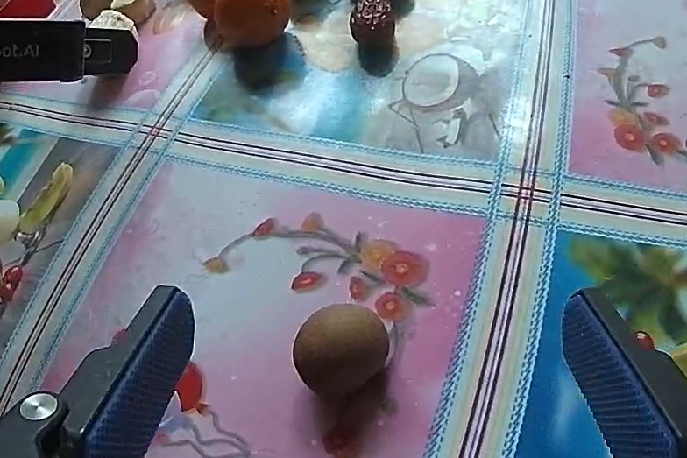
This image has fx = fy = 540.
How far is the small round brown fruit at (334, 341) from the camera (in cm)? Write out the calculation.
Physical size ≈ 2.3 cm
Endpoints: (311, 314), (367, 381)
Size in the image = sqrt((367 - 311)^2 + (381 - 314)^2) = 87 px
Distance = focal length * physical size / size in the image = 540 * 2.3 / 87 = 14.3 cm
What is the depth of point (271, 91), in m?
0.225
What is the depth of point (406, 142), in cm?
19.6
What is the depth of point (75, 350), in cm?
15.7
